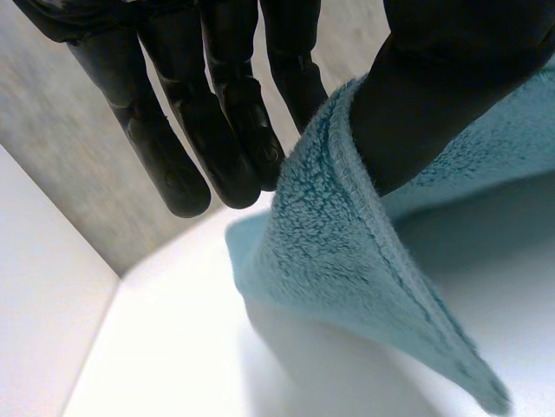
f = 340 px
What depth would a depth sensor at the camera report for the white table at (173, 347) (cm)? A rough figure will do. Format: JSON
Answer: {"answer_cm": 37}
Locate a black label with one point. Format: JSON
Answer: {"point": null}
